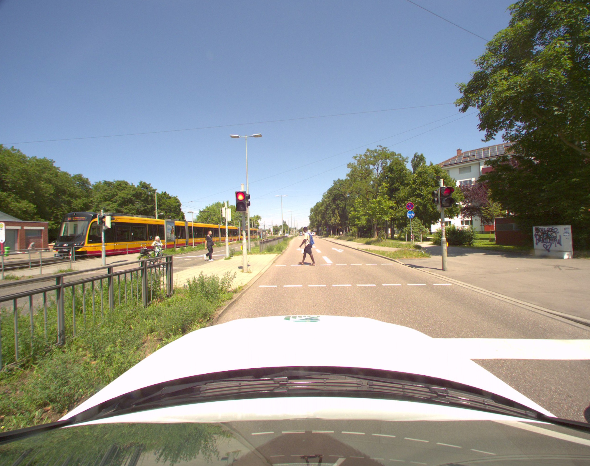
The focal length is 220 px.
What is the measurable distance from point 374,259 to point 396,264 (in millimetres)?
1797

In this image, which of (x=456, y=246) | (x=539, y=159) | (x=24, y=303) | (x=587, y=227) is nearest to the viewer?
(x=24, y=303)

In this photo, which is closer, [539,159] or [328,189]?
[539,159]

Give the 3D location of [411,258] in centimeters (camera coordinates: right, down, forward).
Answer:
(573, 133, 1123)

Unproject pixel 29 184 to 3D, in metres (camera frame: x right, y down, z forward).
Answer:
(-54.95, -9.53, 45.02)

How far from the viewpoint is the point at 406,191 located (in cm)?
3383

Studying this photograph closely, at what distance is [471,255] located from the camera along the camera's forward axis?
36.3 feet

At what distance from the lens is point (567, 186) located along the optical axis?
984 centimetres

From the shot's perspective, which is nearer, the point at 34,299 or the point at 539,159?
the point at 34,299

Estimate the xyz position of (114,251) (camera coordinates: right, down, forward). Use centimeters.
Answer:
(-1419, 148, 1697)

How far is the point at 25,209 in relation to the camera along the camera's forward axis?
4300 centimetres

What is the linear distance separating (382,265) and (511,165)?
10682 mm

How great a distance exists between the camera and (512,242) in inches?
677

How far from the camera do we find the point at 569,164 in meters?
9.99

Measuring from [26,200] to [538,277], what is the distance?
243 ft

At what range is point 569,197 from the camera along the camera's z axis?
33.5ft

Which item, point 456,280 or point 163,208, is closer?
point 456,280

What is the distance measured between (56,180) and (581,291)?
292 ft

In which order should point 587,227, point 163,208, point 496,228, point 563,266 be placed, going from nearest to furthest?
point 563,266 < point 587,227 < point 496,228 < point 163,208

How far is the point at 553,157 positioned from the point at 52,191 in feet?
257

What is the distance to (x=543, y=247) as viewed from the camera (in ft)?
32.7

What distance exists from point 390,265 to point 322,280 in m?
4.43

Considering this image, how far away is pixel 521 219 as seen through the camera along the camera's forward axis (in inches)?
479
